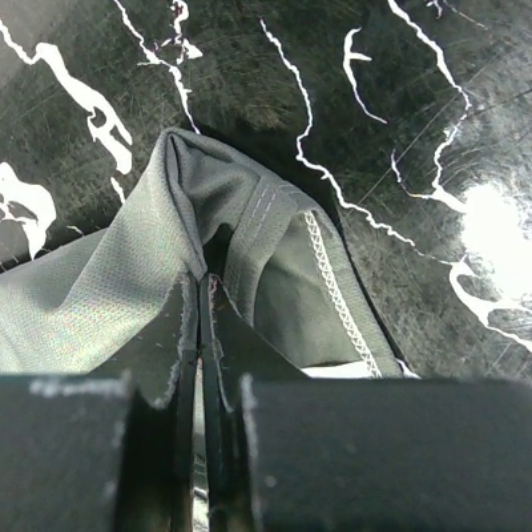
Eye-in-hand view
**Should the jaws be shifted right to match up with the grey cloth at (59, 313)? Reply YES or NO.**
NO

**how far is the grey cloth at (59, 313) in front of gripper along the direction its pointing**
16 millimetres

